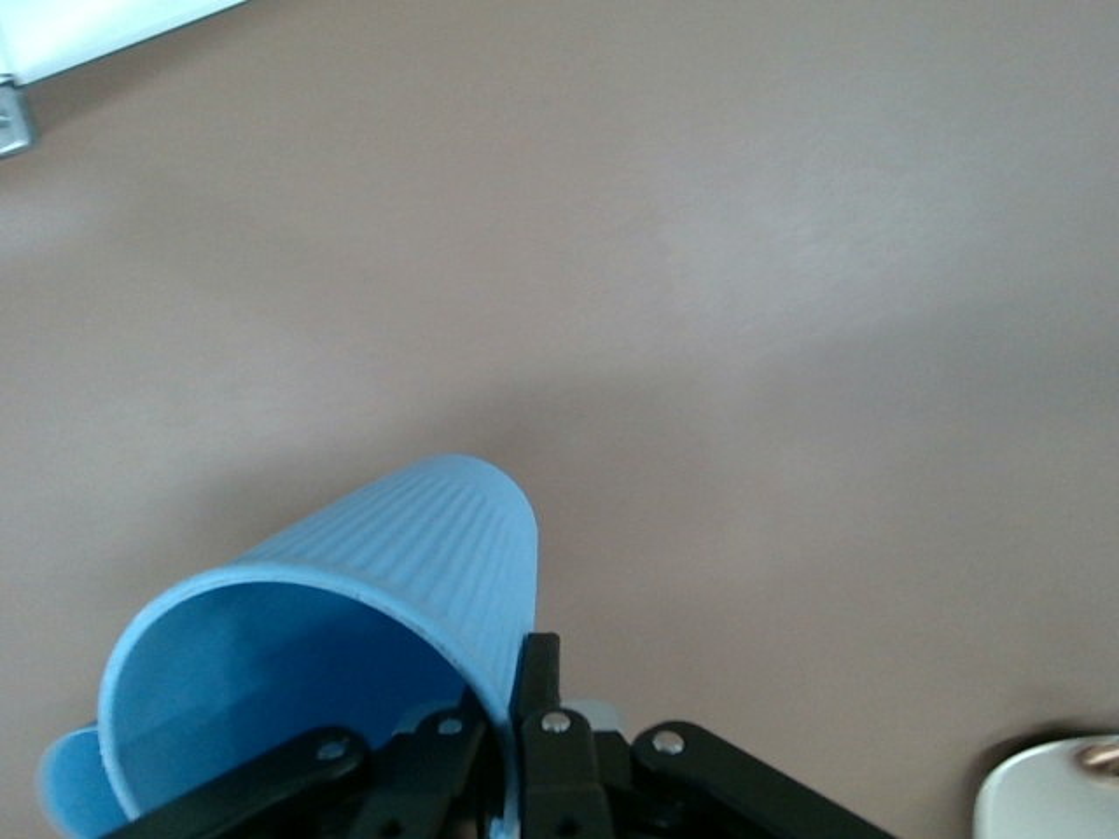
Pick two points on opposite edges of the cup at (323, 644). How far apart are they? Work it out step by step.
True span ≈ 7.7 cm
Edges: (115, 646), (519, 644)
Span in pixels = √((519 - 115)² + (646 - 644)²) = 404 px
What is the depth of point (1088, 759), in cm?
42.7
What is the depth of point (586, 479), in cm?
46.2
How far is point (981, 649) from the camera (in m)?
0.45
